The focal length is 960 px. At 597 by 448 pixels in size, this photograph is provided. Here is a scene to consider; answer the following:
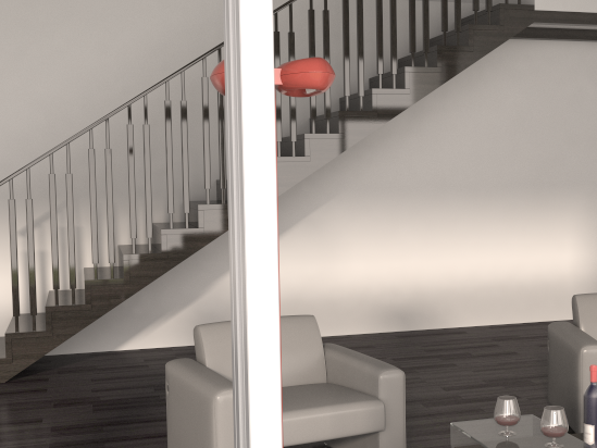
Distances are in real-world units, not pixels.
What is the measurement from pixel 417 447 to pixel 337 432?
90 cm

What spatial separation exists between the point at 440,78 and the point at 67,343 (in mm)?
3744

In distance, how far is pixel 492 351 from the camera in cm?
766

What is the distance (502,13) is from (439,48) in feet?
2.07

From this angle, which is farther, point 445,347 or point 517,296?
point 517,296

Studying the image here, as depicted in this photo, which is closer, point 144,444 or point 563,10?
point 144,444

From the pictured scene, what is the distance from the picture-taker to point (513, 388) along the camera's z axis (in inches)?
250

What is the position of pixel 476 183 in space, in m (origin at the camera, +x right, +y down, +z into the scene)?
(1.66, -0.38, 8.87)

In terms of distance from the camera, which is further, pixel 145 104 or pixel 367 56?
pixel 367 56

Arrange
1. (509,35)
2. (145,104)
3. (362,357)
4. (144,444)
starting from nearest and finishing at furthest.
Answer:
(362,357) → (144,444) → (145,104) → (509,35)

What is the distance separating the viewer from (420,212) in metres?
8.76

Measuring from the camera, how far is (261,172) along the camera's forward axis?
160 centimetres

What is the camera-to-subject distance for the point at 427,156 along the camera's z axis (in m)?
8.76

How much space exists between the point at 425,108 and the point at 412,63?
1118mm

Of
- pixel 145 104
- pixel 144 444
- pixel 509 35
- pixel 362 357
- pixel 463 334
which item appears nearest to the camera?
pixel 362 357

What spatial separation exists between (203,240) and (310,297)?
156 cm

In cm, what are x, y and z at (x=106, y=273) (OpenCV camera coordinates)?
(-148, 38, 764)

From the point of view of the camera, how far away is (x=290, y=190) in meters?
8.50

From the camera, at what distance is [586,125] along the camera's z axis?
9.09 meters

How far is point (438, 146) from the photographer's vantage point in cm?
878

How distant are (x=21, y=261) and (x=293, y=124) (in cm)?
250

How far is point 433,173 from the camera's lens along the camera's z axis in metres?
8.78

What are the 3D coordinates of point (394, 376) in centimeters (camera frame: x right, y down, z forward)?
(45, 72, 451)
